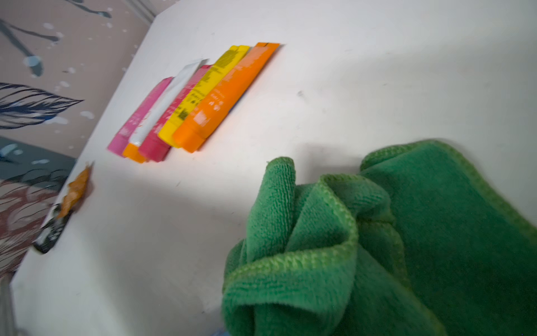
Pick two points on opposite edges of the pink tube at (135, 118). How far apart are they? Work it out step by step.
Physical size ~ 12.8 cm
Edge pixels: (114, 153), (158, 83)
Apparent size = sqrt((158 - 114)**2 + (153 - 83)**2) = 83 px
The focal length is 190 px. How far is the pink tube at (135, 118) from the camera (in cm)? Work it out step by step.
Distance from the camera = focal length * physical size / apparent size = 190 * 12.8 / 83 = 29.3 cm
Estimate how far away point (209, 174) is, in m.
0.183
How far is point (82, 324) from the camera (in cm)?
23.0
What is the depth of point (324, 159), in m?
0.124
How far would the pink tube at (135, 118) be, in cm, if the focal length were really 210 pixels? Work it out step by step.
Distance from the camera = focal length * physical size / apparent size = 210 * 12.8 / 83 = 32.4 cm
